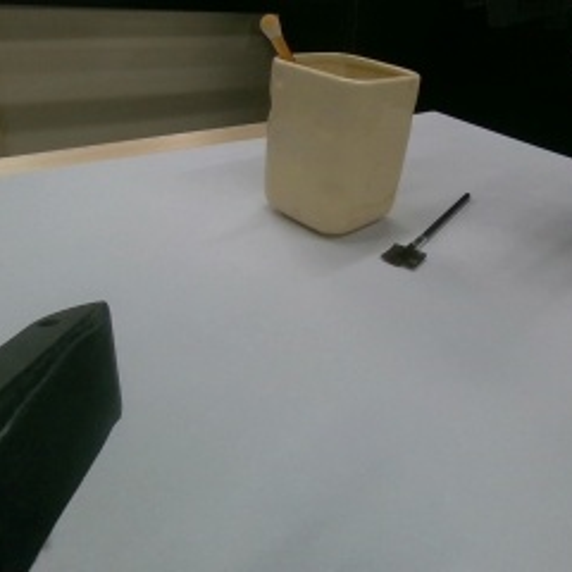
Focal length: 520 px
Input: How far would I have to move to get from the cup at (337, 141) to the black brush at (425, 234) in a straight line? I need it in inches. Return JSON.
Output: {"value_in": 4.2}
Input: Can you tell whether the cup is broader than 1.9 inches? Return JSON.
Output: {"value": true}
